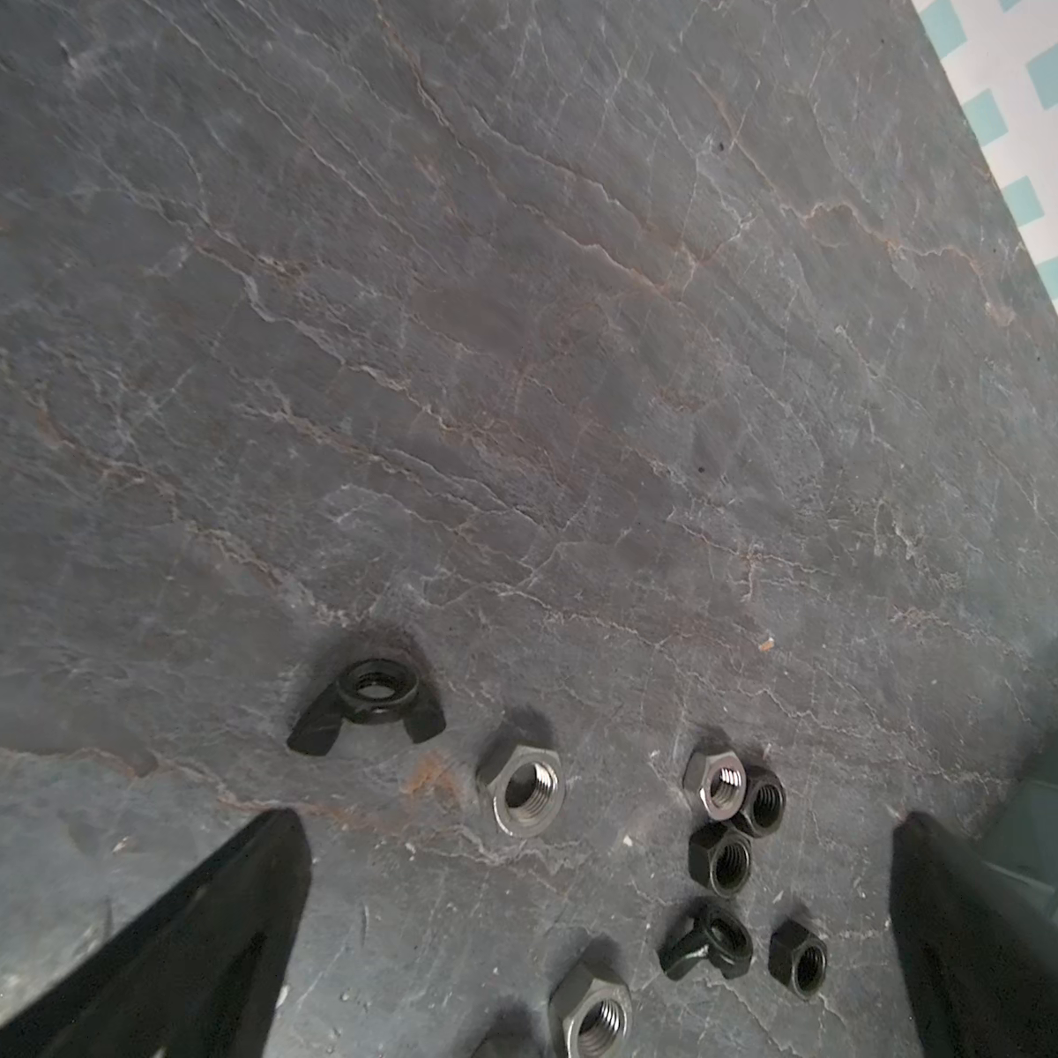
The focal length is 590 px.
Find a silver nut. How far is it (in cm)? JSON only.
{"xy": [524, 784], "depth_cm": 18.3}
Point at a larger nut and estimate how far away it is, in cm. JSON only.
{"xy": [589, 1001], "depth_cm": 17.9}
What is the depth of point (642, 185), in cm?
22.7
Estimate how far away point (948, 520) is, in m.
0.316
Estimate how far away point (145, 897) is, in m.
0.136
